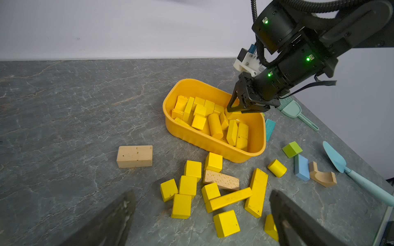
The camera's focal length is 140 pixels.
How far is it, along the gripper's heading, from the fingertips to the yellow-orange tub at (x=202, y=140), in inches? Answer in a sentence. The approach depth from the fingertips to the yellow-orange tub at (x=202, y=140) is about 7.2 in.
